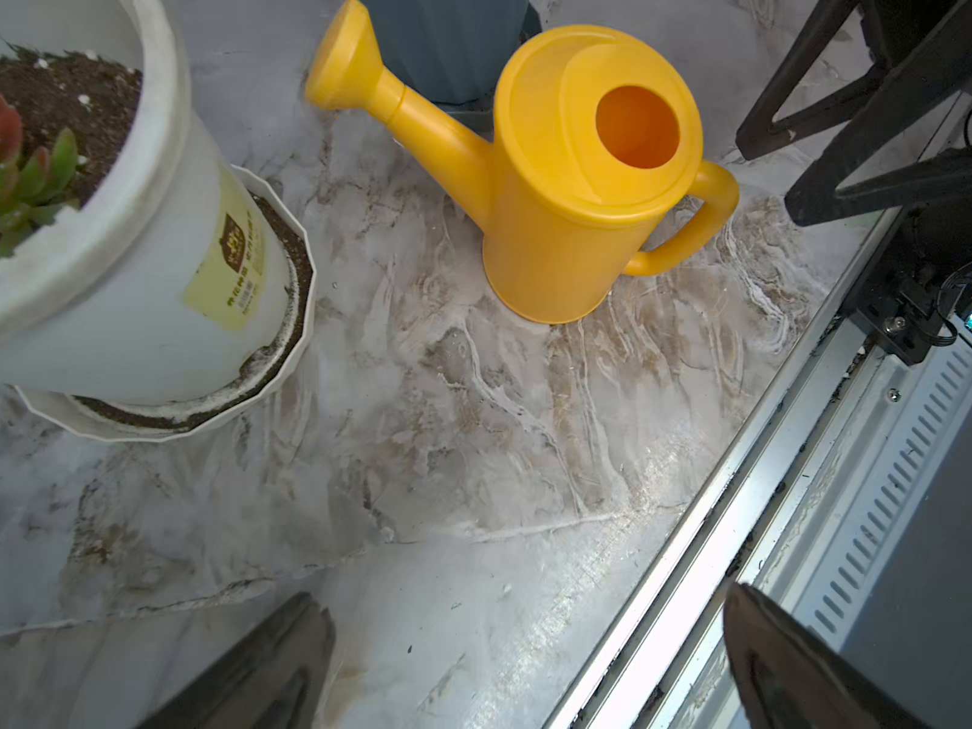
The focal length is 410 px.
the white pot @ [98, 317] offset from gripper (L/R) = Left 147 mm
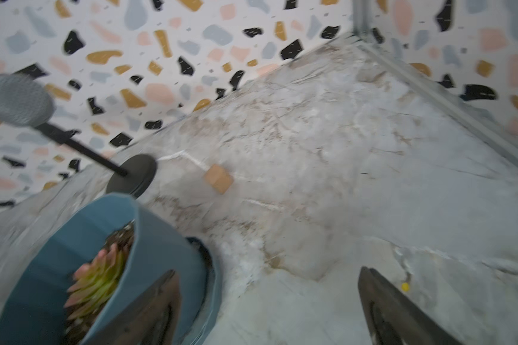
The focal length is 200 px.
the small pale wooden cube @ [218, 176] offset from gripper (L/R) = Left 84 mm
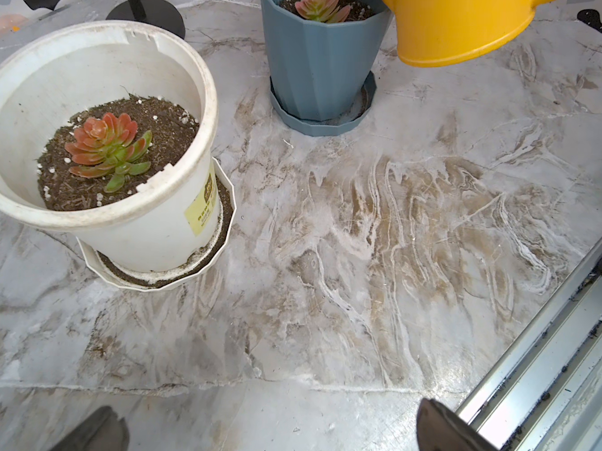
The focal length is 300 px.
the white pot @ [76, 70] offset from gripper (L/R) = Left 156 mm
